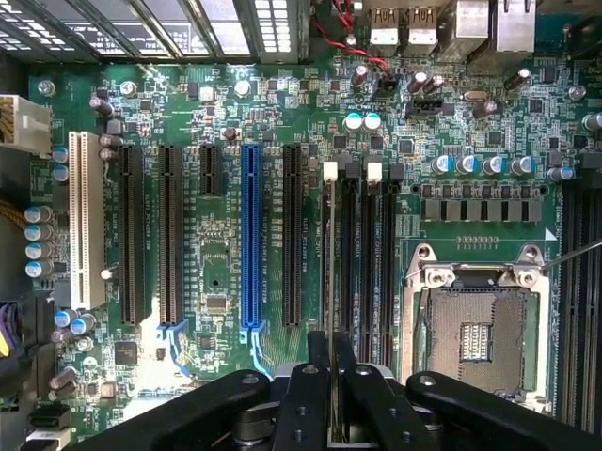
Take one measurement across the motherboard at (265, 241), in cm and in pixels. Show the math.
True size ≈ 26.5 cm
Edge pixels: (49, 252), (560, 227)
Apparent size = √((560 − 49)² + (252 − 227)²) = 512 px
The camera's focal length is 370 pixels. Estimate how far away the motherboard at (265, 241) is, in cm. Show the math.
Distance from the camera = focal length × true size / apparent size = 370 × 26.5 / 512 = 19.2 cm
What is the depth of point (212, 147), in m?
0.18
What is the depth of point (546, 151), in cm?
18.9
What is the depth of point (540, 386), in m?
0.19
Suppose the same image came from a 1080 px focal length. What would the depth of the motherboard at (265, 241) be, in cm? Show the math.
Distance from the camera = focal length × true size / apparent size = 1080 × 26.5 / 512 = 55.9 cm
